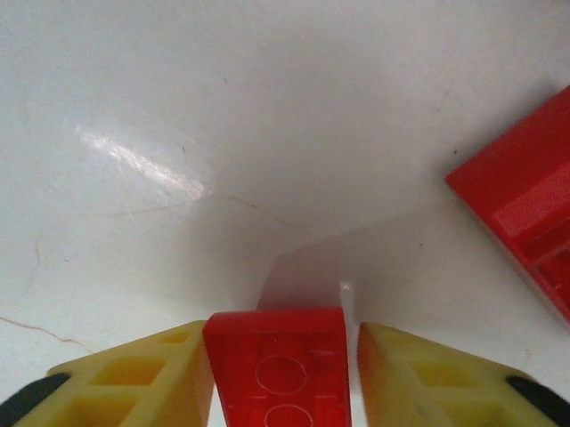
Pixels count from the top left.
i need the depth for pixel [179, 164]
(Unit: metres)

0.089 m

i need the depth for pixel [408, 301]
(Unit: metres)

0.097 m

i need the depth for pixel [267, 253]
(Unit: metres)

0.096 m

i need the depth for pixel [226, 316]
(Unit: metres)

0.084 m

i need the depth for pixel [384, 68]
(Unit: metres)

0.076 m

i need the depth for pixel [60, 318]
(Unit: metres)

0.112 m

